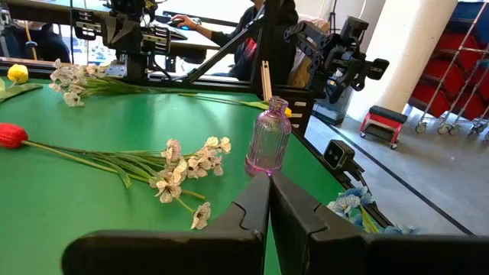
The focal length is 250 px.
### Suppose a coordinate system puts the red flower at <12, 132> at a lower x than the blossom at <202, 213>. Toward which image side, left or right, does x increase?
right

### If a robot asked for the leftmost of the blossom and the red flower at <12, 132> picked the blossom, did it make a mistake?
yes

### With image rows numbered from the top starting at zero, is the row number of the red flower at <12, 132> larger than that of the blossom?
no

